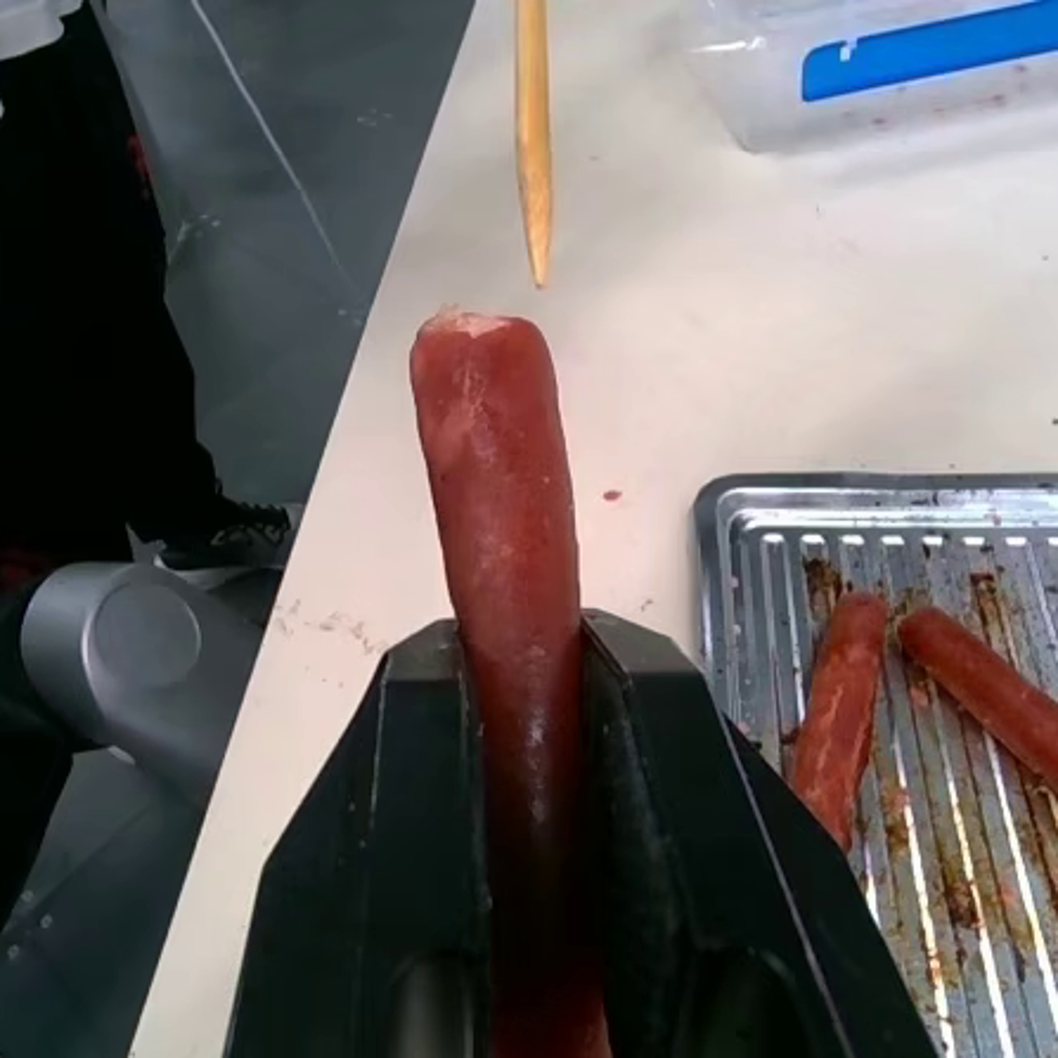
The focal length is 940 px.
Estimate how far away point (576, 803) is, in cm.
8.3
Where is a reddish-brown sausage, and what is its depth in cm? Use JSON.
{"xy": [834, 744], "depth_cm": 23.4}
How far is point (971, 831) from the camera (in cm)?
23.2
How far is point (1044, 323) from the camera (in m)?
0.34
